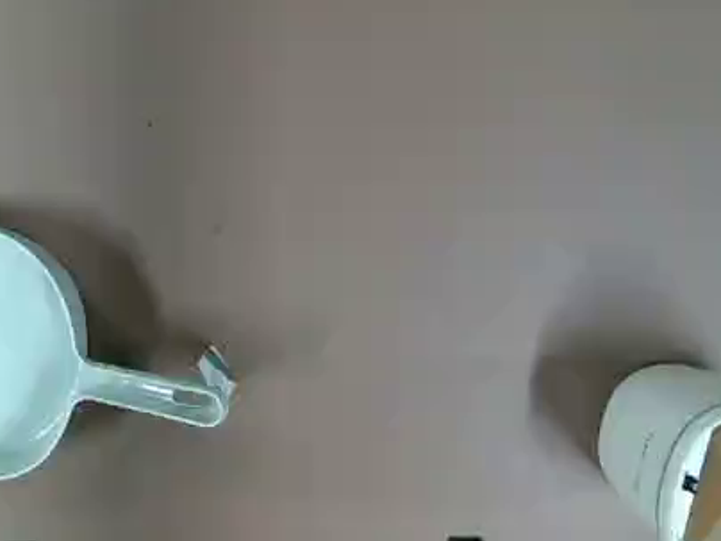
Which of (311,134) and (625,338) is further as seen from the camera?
(625,338)

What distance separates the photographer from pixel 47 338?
0.575 meters

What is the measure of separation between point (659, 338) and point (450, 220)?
211 millimetres

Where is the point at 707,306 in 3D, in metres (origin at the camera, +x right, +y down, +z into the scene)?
(0.296, 0.032, 0.624)

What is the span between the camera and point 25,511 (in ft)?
1.961

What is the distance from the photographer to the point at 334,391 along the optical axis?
0.606m

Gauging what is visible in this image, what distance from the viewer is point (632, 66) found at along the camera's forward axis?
58.8 cm

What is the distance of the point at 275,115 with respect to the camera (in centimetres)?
56.8

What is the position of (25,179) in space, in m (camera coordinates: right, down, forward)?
(-0.281, -0.077, 0.557)

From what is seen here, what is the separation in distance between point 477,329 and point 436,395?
0.068 meters

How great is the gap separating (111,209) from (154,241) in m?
0.045

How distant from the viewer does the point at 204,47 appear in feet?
1.823

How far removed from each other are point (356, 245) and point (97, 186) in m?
0.223

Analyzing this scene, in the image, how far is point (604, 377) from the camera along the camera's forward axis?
625 mm

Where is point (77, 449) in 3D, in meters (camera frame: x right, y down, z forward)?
(-0.255, 0.161, 0.594)

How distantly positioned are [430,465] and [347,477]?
76 millimetres

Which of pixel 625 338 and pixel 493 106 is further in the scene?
pixel 625 338

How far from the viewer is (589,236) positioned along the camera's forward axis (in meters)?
0.605

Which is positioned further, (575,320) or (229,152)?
(575,320)

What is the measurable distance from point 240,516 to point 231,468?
48 millimetres

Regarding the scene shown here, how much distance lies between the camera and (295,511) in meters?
0.619
